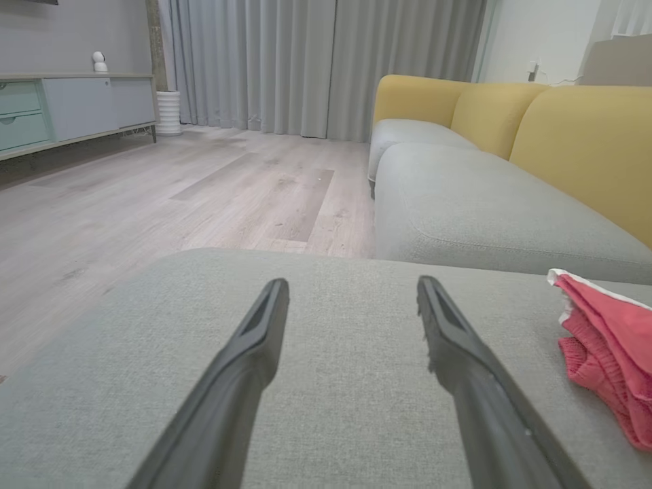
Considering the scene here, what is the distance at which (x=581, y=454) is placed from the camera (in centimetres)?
19.8

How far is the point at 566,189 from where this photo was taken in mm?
1052

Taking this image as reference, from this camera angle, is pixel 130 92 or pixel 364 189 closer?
pixel 364 189

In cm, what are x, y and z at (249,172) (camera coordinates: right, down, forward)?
(-49.3, -46.8, 221.8)

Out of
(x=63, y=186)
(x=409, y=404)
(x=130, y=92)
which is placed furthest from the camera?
(x=130, y=92)

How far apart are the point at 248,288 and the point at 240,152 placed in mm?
2555

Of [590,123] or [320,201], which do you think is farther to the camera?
[320,201]

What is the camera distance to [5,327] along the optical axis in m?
0.808

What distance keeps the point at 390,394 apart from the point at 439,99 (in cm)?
280.5

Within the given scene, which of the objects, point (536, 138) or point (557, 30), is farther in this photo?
point (557, 30)

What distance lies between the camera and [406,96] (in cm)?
266.9

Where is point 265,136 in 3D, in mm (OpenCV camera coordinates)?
(-609, -1099, 3491)

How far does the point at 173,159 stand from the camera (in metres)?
2.383

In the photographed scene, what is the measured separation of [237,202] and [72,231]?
66.7 centimetres

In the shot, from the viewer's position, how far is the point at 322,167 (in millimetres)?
2491

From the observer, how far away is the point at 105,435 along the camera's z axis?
8.50 inches

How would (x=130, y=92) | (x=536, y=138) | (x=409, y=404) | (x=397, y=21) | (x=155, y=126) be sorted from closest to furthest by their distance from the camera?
1. (x=409, y=404)
2. (x=536, y=138)
3. (x=130, y=92)
4. (x=155, y=126)
5. (x=397, y=21)

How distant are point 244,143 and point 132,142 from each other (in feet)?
2.863

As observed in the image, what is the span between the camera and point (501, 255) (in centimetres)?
61.5

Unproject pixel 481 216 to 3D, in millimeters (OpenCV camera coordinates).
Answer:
(330, -59, 685)

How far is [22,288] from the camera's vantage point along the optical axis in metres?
0.950

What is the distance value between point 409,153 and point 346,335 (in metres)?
1.122

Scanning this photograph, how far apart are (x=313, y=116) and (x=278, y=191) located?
207.4 cm
